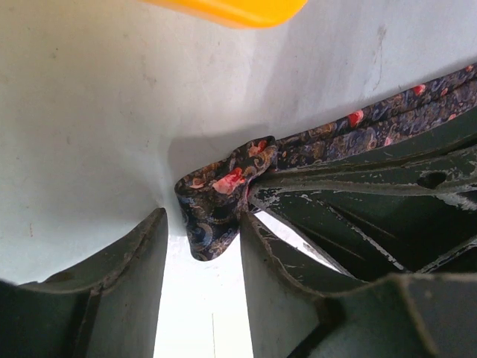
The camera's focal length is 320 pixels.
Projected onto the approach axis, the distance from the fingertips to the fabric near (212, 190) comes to 1.0 centimeters.
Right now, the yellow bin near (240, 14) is 9.7 centimeters from the gripper tips.
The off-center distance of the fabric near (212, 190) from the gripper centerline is 0.6 centimeters to the right.
